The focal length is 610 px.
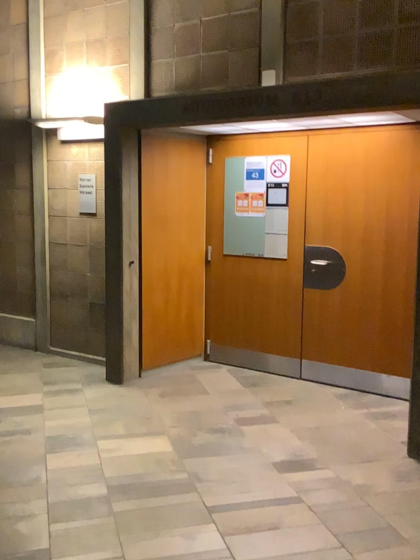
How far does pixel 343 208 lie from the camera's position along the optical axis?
15.8 ft

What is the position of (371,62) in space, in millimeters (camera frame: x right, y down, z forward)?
(1036, -1391, 3873)

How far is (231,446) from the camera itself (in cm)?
373

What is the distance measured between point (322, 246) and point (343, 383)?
3.64 feet

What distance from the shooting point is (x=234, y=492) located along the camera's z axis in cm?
316

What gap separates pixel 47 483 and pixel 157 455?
0.66 meters

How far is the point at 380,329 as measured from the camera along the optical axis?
15.6ft

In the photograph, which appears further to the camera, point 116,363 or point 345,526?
point 116,363

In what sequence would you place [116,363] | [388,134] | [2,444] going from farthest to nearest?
[116,363] > [388,134] > [2,444]

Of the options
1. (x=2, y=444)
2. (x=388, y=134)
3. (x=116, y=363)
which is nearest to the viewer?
(x=2, y=444)

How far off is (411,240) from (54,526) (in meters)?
3.13

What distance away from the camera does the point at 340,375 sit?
4957mm

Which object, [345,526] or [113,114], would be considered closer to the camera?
[345,526]

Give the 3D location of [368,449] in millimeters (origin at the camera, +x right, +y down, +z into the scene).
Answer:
(961, 1026, 3734)

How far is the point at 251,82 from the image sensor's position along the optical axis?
436 cm

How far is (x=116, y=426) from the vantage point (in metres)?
3.96

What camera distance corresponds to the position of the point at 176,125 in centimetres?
443

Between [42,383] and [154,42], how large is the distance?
2.86 m

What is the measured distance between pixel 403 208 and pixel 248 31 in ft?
5.64

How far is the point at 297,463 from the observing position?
11.5 feet

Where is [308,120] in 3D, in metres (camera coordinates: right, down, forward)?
(0.64, -1.04, 3.93)

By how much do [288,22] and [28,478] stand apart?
10.9ft
